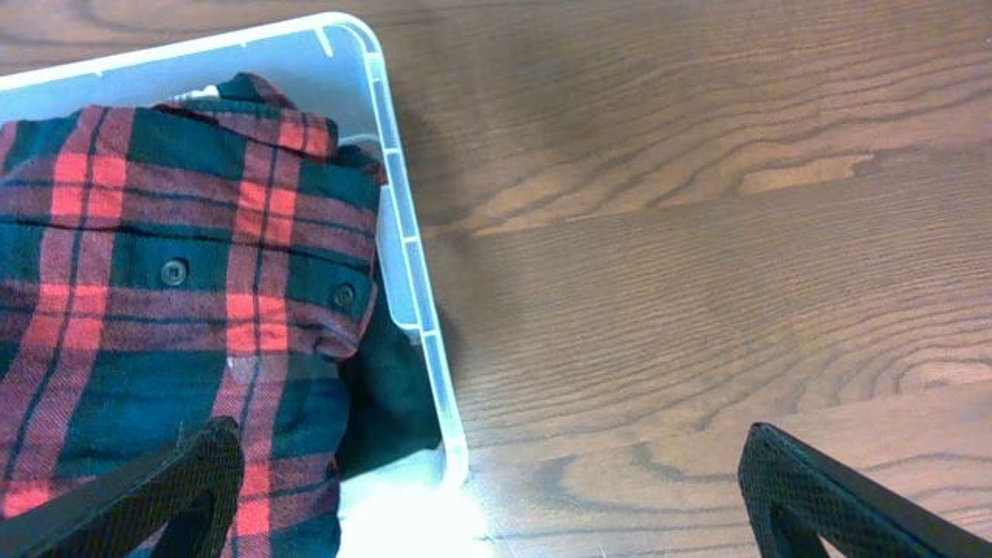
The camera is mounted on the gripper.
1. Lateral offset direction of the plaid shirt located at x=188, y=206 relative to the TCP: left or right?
left
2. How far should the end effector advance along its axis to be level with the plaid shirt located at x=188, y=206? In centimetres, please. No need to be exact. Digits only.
17
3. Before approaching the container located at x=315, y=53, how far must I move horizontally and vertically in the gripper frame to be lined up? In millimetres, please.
left by 108 and up by 69
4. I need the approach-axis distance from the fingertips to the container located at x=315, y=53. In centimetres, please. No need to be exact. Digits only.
26
